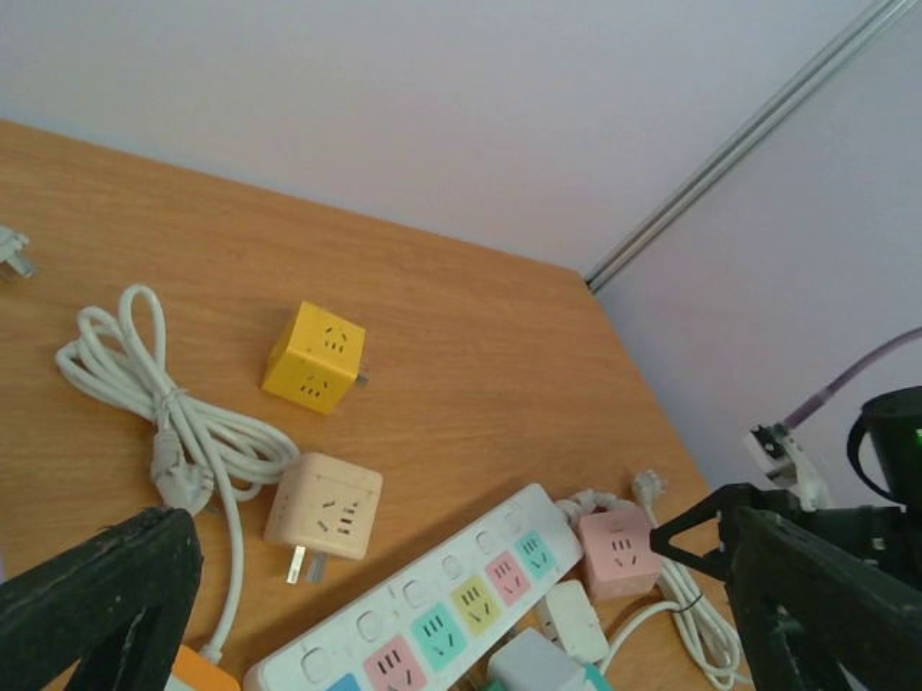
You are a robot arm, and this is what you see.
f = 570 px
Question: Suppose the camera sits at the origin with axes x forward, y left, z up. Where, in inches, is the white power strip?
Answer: (14.6, 0.9, -7.5)

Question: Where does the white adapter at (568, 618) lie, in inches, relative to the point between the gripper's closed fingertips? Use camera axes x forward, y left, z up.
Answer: (14.7, -3.7, -7.8)

